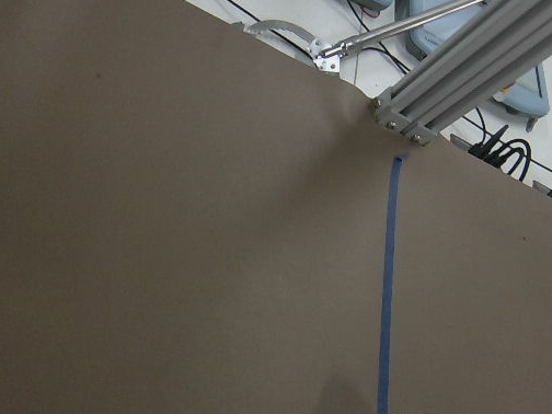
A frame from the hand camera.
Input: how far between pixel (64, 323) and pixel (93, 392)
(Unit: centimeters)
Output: 4.4 cm
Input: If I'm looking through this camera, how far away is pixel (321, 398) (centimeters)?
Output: 36.1 cm
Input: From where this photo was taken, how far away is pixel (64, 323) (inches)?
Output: 11.9 in
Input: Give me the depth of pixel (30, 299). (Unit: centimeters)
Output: 29.9 cm
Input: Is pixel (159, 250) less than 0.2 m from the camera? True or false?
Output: False
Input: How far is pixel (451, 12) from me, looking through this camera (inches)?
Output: 31.4 in
